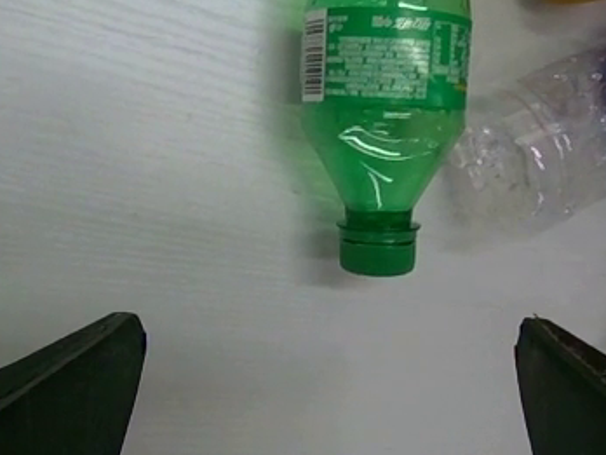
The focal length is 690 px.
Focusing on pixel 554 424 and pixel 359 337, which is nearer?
pixel 554 424

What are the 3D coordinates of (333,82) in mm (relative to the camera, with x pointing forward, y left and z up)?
(231, -11, 48)

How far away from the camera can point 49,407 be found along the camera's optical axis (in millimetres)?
108

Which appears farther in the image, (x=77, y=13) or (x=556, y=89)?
(x=556, y=89)

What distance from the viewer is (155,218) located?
0.870 feet

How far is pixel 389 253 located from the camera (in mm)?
250

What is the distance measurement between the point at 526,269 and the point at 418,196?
0.330 ft

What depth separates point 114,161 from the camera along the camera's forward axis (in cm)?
25.7

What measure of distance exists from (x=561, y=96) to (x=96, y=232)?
0.213 meters

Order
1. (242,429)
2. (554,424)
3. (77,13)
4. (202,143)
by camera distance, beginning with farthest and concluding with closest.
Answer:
(242,429)
(202,143)
(77,13)
(554,424)

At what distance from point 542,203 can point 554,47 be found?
0.071 m

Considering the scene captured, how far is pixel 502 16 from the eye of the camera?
0.295 m

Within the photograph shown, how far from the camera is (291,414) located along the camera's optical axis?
29.7 cm

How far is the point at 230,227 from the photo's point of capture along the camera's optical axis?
27.5cm

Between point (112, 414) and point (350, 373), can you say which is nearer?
point (112, 414)

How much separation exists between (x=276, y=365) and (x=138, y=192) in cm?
9.2

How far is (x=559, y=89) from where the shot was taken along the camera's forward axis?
311 millimetres

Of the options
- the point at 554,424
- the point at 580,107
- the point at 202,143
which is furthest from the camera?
the point at 580,107

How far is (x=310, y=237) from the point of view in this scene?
286mm

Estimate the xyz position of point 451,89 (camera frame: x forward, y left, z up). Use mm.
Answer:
(233, -51, 47)

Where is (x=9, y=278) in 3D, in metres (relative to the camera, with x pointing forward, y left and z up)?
(0.253, 0.105, -0.018)

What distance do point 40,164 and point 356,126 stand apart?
11.3 cm

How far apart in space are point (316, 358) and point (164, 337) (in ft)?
0.216
